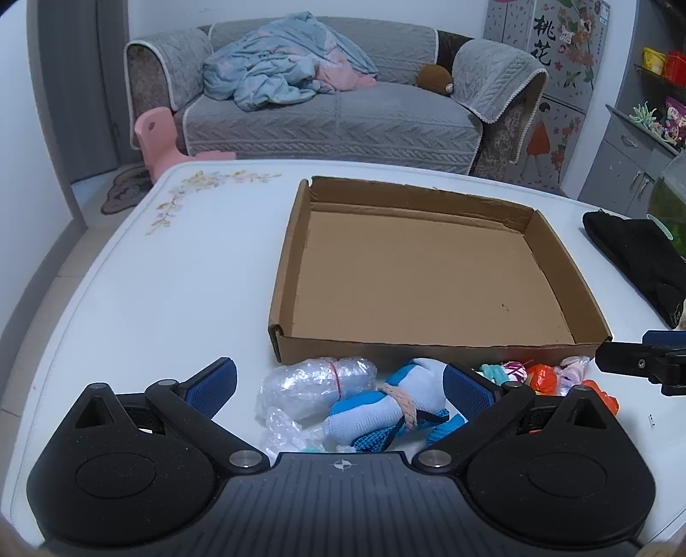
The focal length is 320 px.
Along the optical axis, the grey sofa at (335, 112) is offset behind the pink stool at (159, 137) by 0.167 meters.
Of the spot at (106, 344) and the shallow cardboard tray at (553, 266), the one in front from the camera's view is the spot at (106, 344).
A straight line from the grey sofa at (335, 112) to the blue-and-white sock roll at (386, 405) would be 1.110 meters long.
